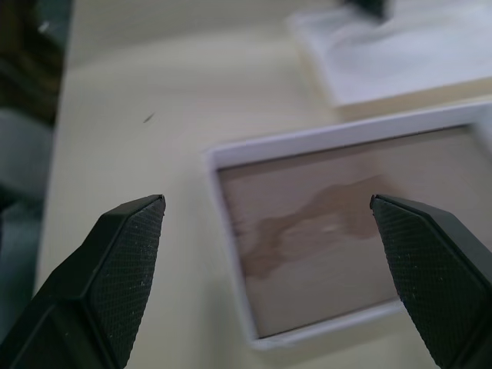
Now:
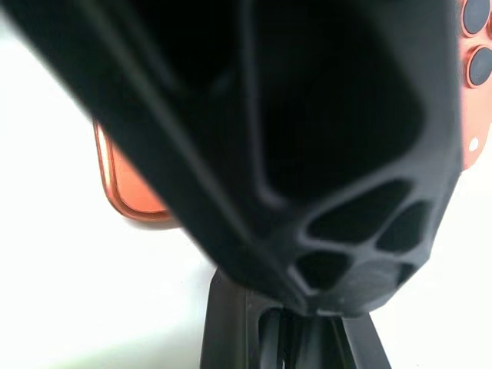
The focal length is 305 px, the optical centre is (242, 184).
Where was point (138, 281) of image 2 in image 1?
[268, 59]
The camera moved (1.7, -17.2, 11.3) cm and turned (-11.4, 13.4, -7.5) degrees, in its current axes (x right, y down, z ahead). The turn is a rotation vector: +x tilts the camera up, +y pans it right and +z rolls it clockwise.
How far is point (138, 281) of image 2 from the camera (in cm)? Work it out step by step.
Same point in image 1: (268, 59)
Lens distortion: small
With the camera's turn undone = (268, 59) rotated by (11.4, -13.4, 7.5) degrees = (217, -19)
Shift in y = -19 - 281 = -300 px
Pixels from centre = -19 - 184 = -203 px
Depth = (focal length · move down - pixels from centre · move ahead) / shift = (305 · (-17.2) - (-203) · 11.3) / (-300) = (-5246 - (-2293.9)) / (-300) = -2952.1 / (-300) = 9.8 cm
